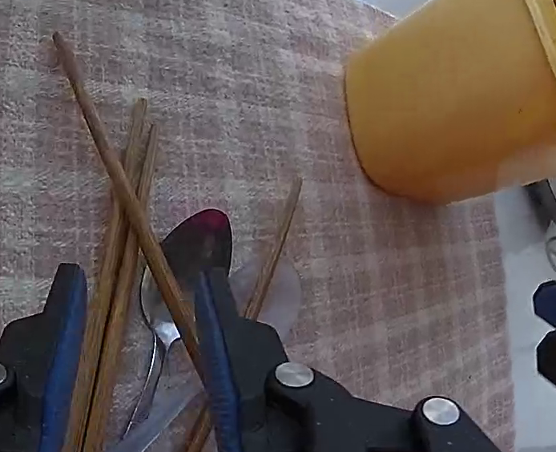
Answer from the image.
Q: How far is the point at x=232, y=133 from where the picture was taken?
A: 8.9 in
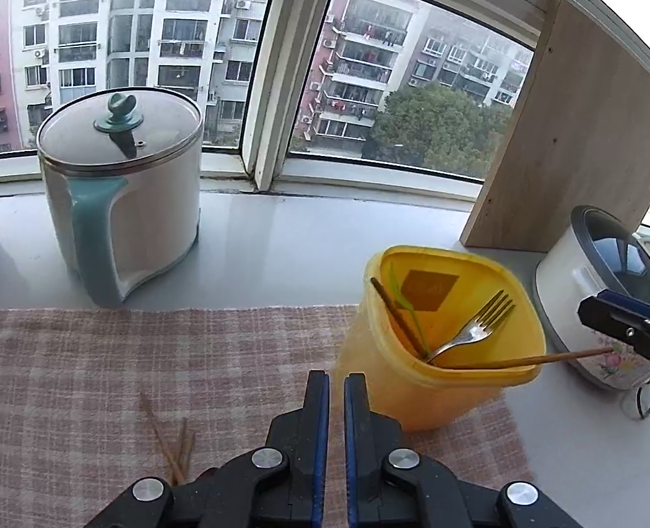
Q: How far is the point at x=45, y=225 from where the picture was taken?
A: 15.2 in
